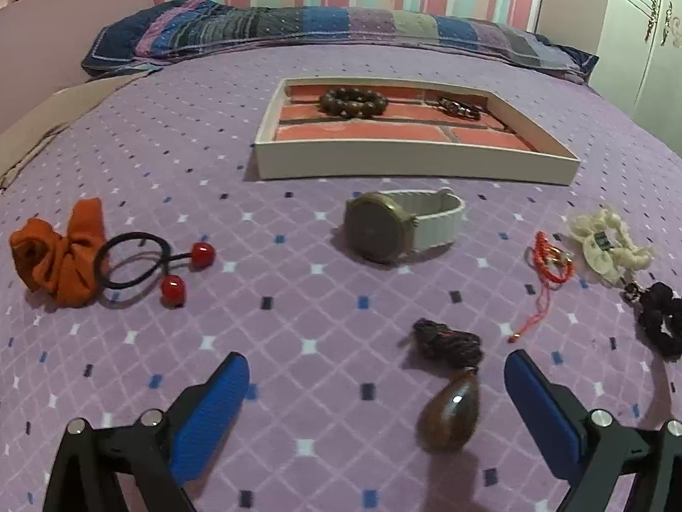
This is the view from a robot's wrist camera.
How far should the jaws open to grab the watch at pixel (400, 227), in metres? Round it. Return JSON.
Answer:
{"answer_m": 0.07}
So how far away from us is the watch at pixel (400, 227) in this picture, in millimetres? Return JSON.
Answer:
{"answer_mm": 173}
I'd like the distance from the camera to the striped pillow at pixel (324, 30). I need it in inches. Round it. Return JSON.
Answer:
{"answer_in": 33}
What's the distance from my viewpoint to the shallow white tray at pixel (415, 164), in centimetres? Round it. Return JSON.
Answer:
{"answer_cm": 26}
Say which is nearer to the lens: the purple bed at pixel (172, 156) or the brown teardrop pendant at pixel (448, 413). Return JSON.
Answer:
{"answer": "brown teardrop pendant"}
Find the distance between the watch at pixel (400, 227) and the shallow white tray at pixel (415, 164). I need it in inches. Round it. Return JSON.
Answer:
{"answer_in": 4}
